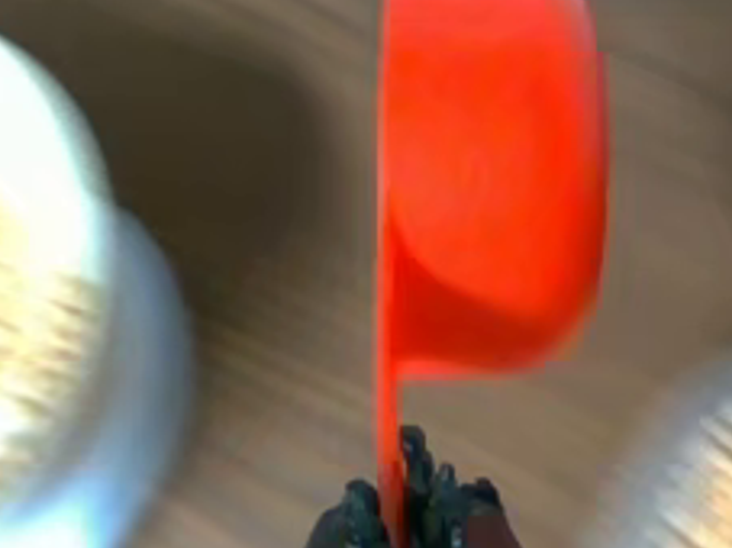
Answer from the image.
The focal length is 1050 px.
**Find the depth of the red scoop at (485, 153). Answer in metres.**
around 0.119 meters

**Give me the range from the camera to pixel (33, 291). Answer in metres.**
around 0.315 meters

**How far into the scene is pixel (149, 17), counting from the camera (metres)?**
around 0.392 meters

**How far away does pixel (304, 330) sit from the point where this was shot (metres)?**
around 0.345 meters

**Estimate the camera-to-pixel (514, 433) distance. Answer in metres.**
around 0.326 meters

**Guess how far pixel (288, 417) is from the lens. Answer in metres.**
around 0.337 meters

